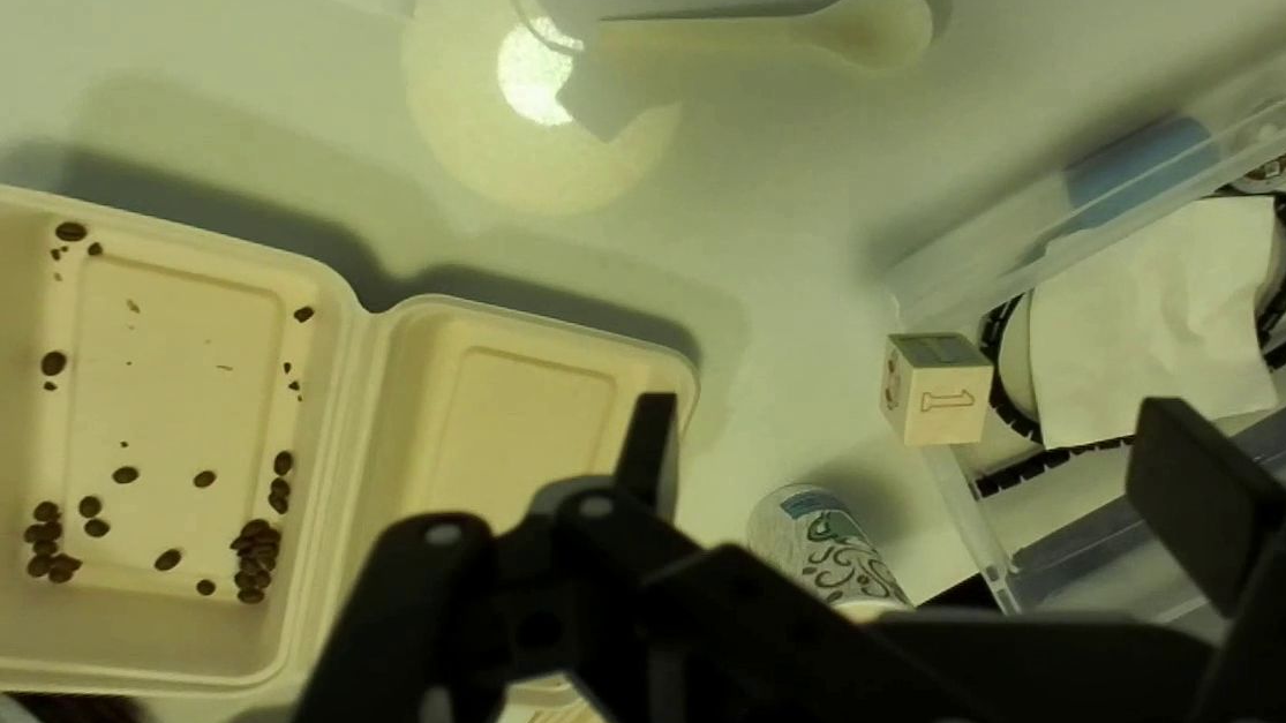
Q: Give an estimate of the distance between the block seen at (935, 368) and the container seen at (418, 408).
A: About 257 mm.
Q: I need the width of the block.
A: About 37 mm.
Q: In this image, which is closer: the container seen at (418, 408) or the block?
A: The block.
